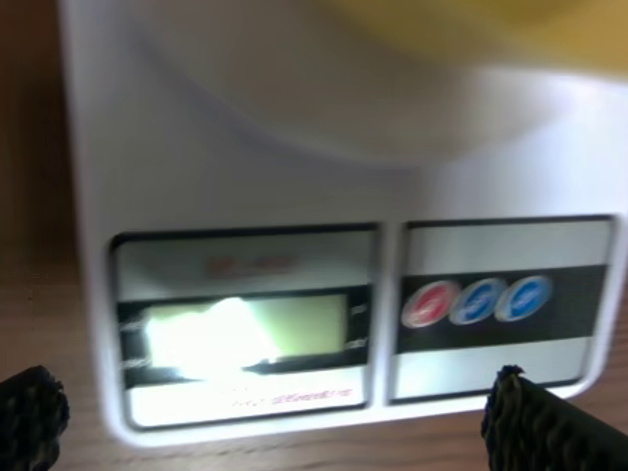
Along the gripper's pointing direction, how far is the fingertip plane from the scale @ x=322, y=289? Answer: 3.1 cm
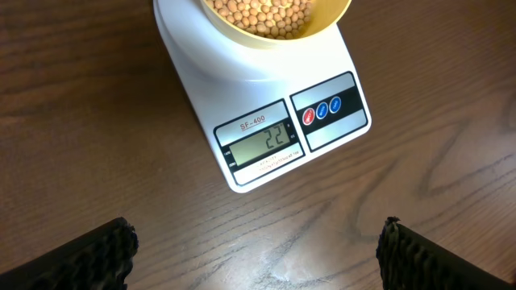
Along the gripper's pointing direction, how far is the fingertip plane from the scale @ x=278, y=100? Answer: 15.2 cm
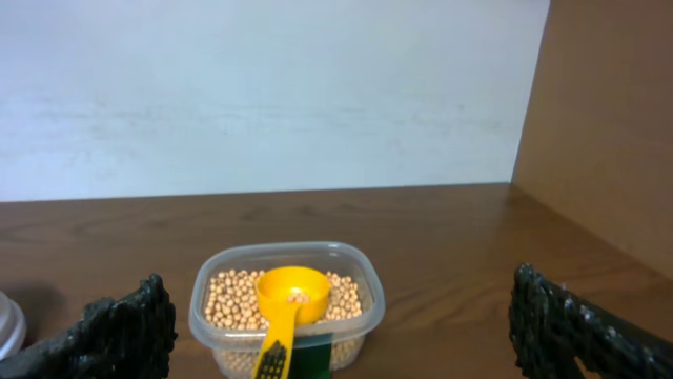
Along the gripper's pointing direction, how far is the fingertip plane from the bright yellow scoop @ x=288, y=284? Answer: 18.5 cm
